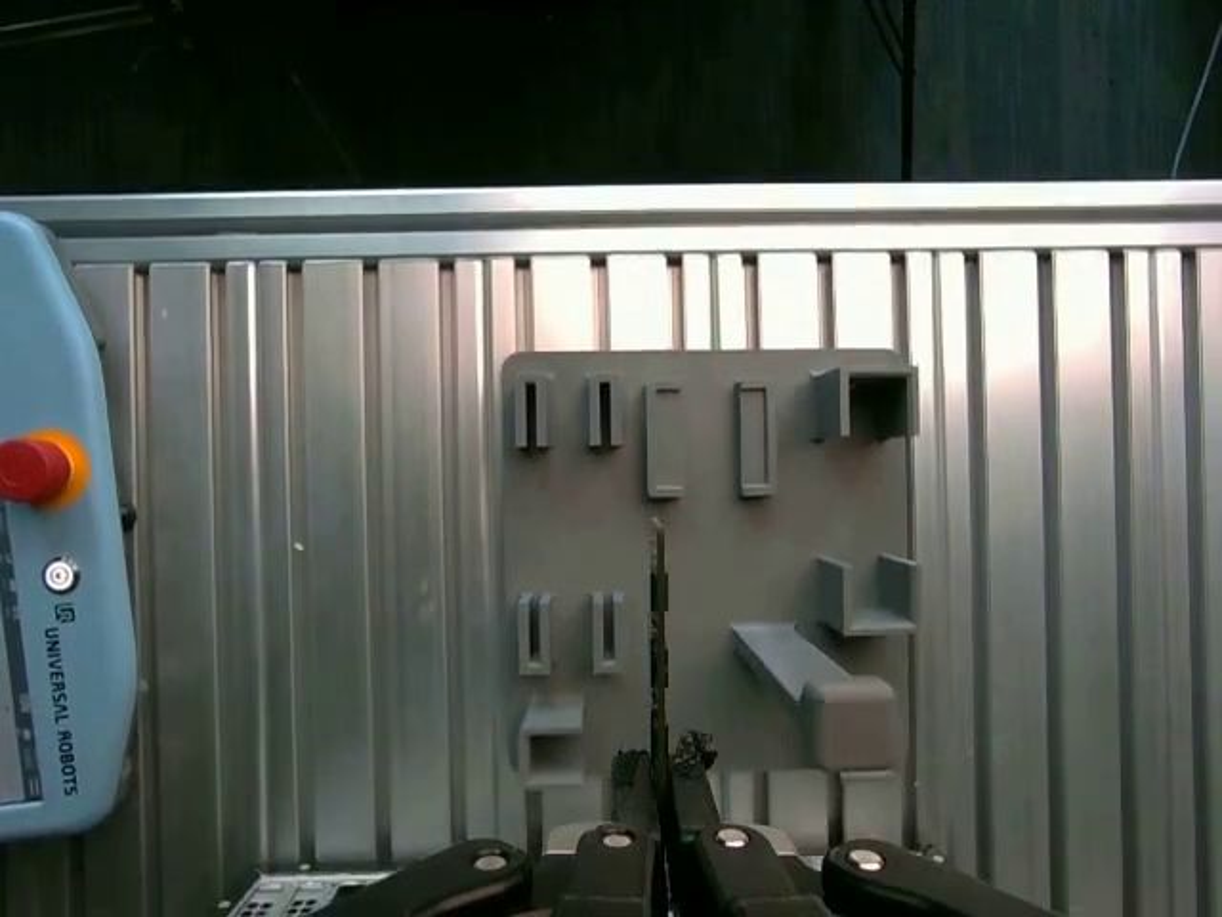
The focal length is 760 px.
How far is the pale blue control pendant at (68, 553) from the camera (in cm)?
35.5
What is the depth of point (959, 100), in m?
1.241
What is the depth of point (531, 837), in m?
0.390
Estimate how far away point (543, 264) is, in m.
0.391
